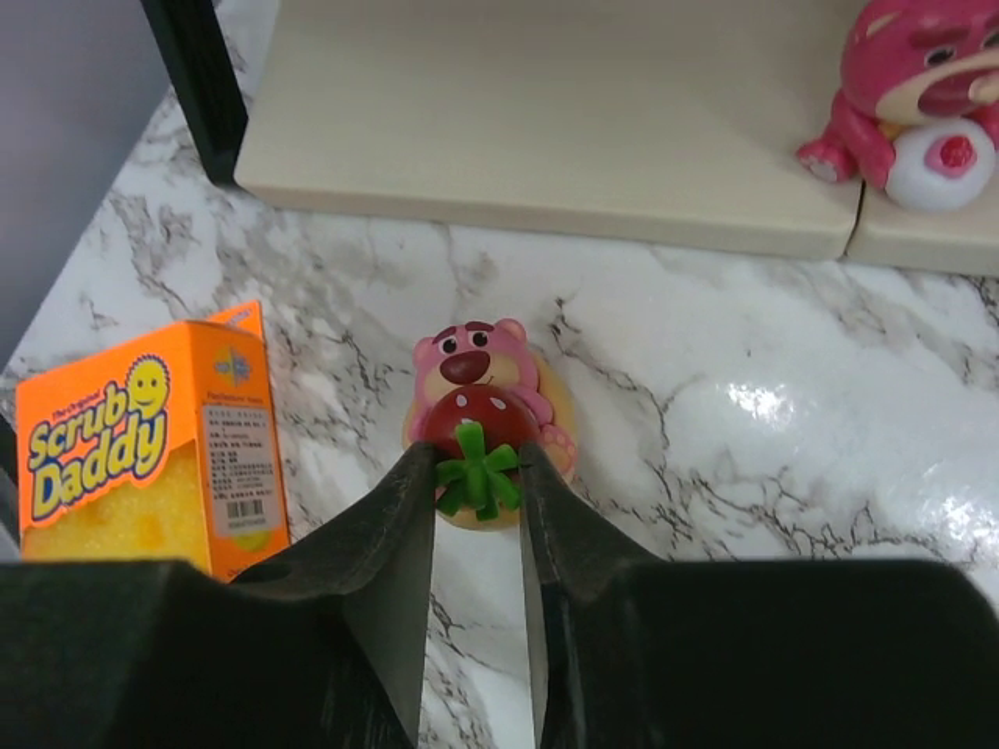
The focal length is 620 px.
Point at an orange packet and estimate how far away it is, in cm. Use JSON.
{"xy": [147, 437], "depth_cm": 23.3}
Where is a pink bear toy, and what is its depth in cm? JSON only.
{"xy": [473, 351], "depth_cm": 17.5}
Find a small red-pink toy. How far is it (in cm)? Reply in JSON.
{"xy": [913, 124], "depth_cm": 13.7}
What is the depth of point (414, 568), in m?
0.107
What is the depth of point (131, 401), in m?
0.240
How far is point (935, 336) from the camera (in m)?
0.181
